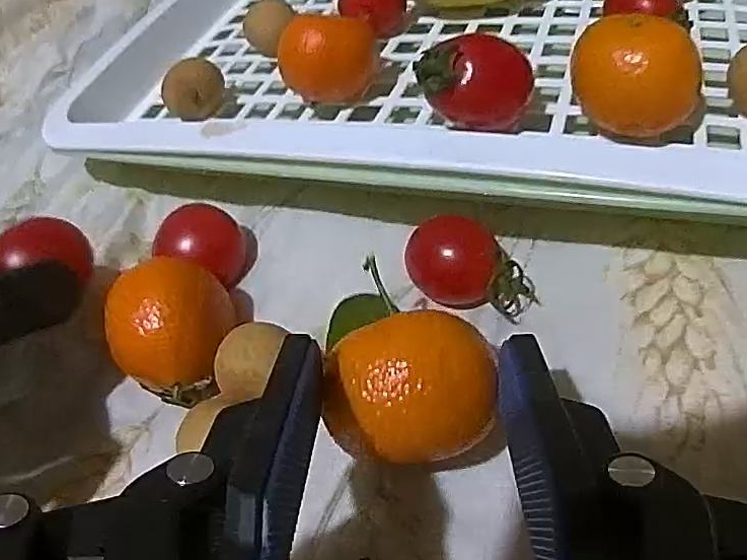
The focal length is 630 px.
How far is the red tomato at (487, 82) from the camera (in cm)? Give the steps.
True size ≈ 3.5 cm
Opposite edges: (419, 82), (533, 82)
Apparent size = 533 - 419 = 114 px
Depth = focal length · true size / apparent size = 630 · 3.5 / 114 = 19.3 cm
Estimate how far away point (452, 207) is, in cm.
19.3
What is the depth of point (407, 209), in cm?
19.6
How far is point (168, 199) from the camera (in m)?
0.23
